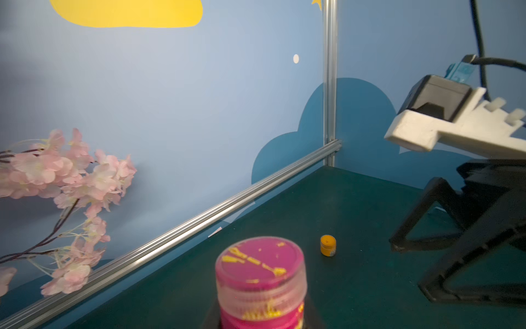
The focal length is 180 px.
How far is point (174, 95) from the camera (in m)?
0.407
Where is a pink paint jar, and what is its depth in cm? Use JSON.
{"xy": [260, 310], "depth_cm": 6.2}
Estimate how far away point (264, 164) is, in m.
0.613
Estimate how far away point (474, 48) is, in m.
0.406
